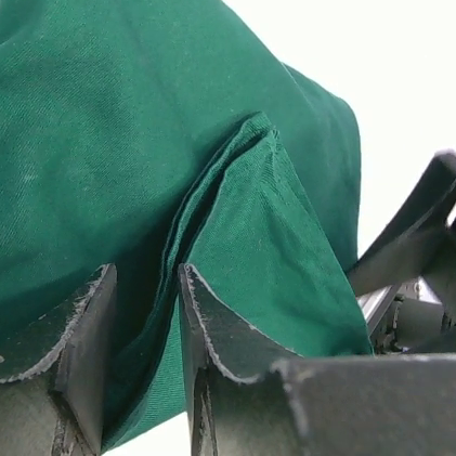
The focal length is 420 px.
Query: From the jaws, how far left or right is the green cloth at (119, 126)?
Result: left 0.010 m
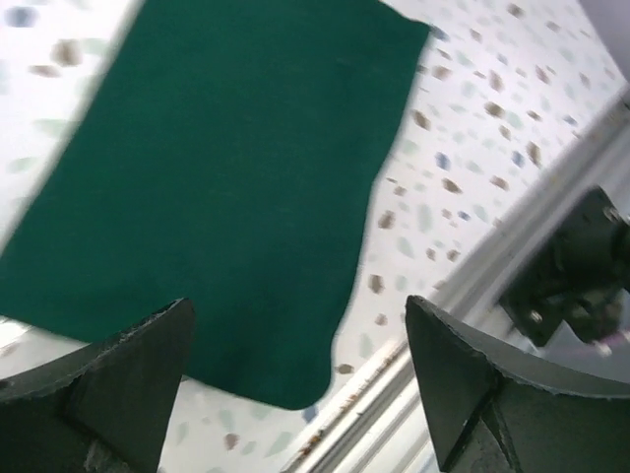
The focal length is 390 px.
Query: From the jaws, how far left or right is the green cloth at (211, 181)?
Options: right 0.058 m | left 0.058 m
Result: left 0.058 m
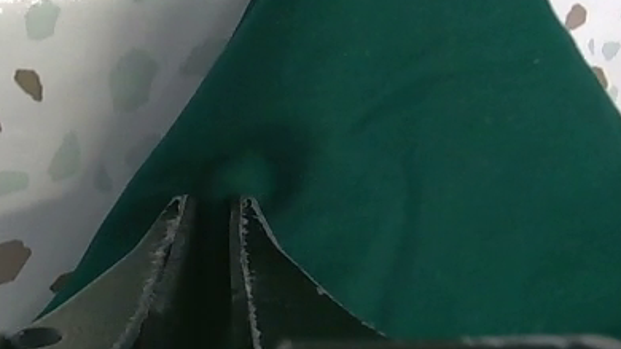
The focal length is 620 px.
Query: From the jaws, how far left or right is the green cloth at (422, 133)?
Options: left 0.062 m | right 0.062 m
Result: right 0.062 m
